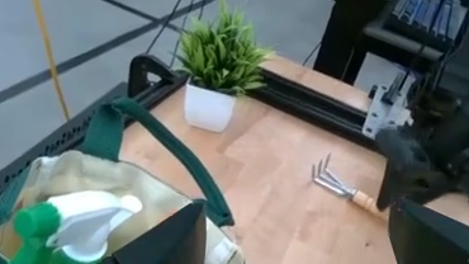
In the wrist camera image, pointing straight at the green spray bottle at [51, 243] requires the gripper to move down.
To grasp the green spray bottle at [51, 243], the jaws have to slide left.
The camera is separated from the green spray bottle at [51, 243] by 198mm.
